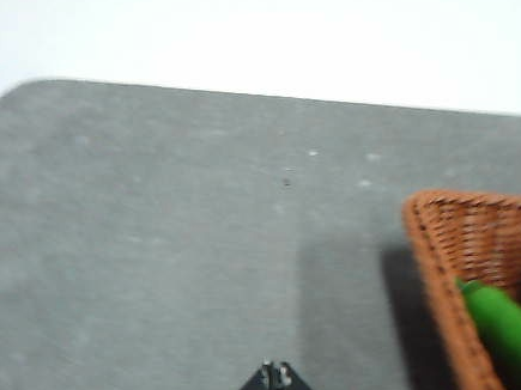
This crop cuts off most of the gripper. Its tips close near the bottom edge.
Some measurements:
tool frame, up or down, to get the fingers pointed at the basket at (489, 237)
Down
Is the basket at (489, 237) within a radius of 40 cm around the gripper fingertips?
Yes
